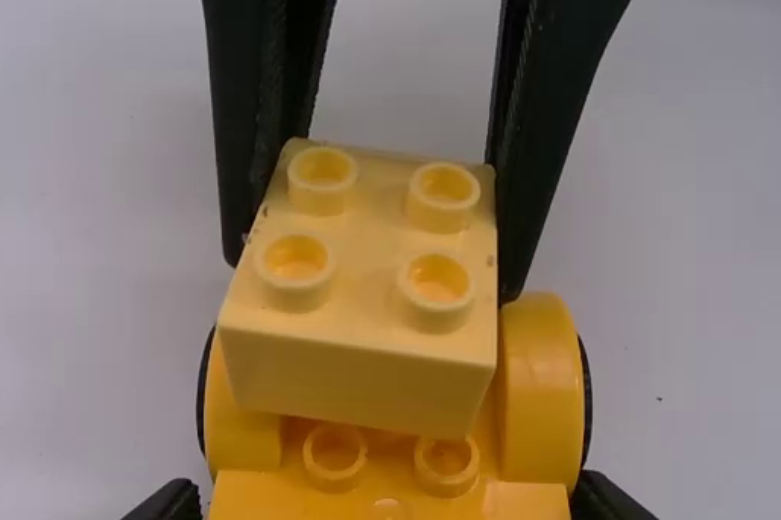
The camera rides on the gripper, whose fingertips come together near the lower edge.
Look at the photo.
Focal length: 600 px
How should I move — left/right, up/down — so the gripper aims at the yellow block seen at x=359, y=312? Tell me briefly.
Approximately 3 millimeters left and 40 millimeters up.
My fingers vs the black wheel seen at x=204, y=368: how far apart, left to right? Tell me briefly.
Roughly 29 millimeters left for the black wheel seen at x=204, y=368.
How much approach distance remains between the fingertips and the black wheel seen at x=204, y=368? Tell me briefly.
Around 10 millimeters forward.
